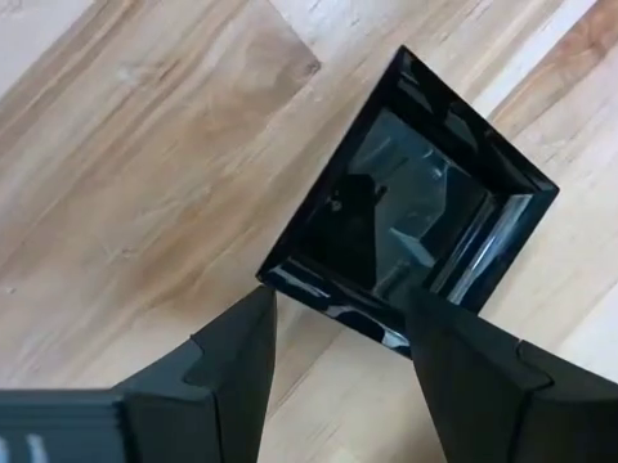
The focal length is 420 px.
- camera depth of the small square black plate at (407, 203): 0.11m.
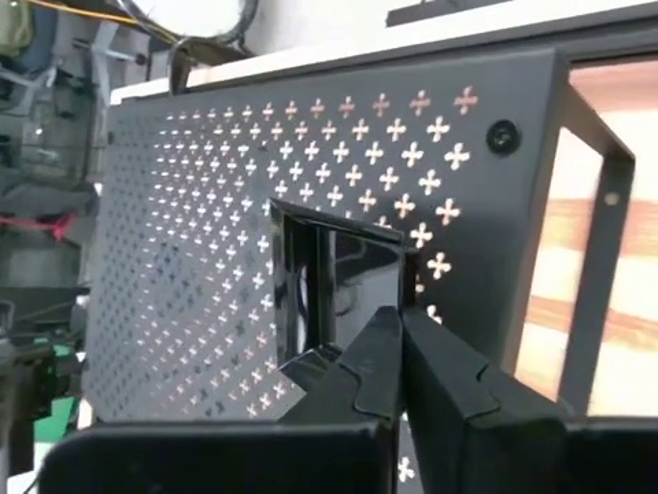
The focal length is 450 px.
- camera depth of the clamped square dish at (336, 297): 0.15m.
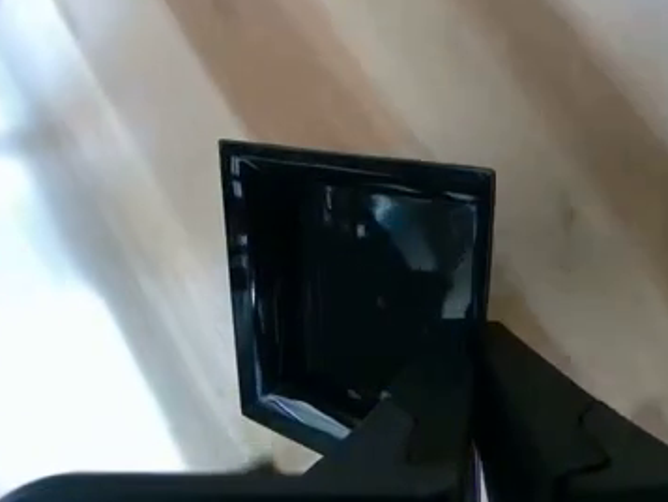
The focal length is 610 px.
- camera depth of the small square plate at (356, 291): 0.12m.
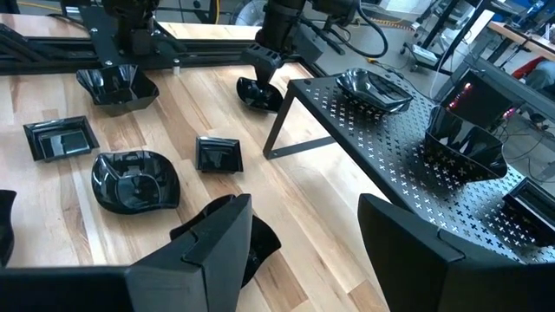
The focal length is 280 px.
- camera depth of the spot at (363, 159): 0.28m.
